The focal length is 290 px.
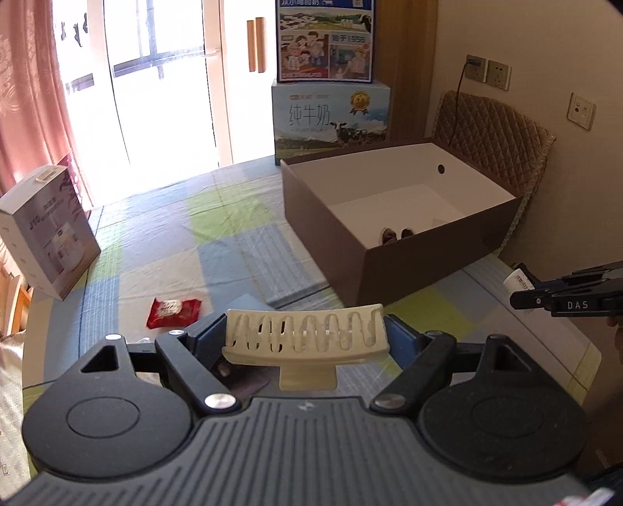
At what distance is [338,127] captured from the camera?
64.9 centimetres

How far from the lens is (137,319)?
0.358 meters

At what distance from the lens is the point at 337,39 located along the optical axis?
0.536 meters

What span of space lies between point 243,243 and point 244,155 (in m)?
1.473

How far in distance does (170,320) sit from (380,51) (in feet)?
2.915

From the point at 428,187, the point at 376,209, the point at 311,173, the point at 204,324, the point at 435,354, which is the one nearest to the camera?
the point at 435,354

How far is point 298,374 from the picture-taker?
0.131 metres

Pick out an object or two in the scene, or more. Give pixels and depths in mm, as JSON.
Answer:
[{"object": "checked tablecloth", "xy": [233, 248], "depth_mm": 475}]

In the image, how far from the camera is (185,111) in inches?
58.15

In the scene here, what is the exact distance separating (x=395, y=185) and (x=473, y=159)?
44.9cm

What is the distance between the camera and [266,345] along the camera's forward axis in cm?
13.2

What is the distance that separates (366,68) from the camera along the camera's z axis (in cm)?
58.6

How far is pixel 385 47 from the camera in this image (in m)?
0.716

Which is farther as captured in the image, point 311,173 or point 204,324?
point 311,173

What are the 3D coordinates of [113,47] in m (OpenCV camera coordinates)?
(-1.028, -1.072, 1.008)

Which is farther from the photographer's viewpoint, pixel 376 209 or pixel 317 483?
pixel 376 209

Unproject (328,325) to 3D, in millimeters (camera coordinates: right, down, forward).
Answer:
(11, 37, 136)

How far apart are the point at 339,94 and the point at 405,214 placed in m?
0.313
